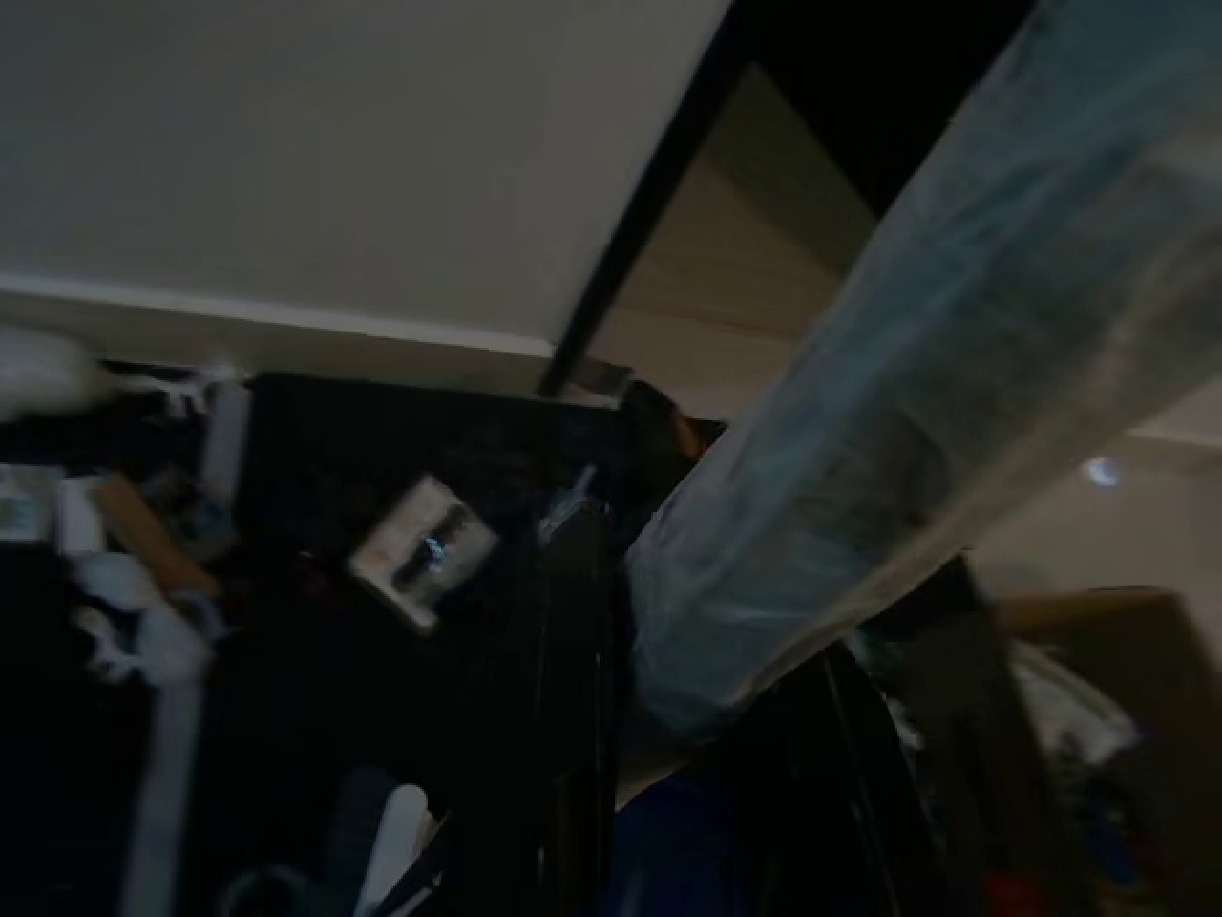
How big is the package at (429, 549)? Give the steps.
Actual size: about 10.0 cm
Endpoints: (386, 601), (466, 506)
Apparent size = sqrt((466 - 386)^2 + (601 - 506)^2) = 124 px
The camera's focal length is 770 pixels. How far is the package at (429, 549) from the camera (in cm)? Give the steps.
Depth = focal length * actual size / apparent size = 770 * 10.0 / 124 = 62.1 cm
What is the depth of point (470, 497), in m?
0.65
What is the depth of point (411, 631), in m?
0.61
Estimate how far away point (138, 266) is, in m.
0.57
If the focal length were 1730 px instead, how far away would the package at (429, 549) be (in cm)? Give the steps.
Depth = focal length * actual size / apparent size = 1730 * 10.0 / 124 = 139.5 cm
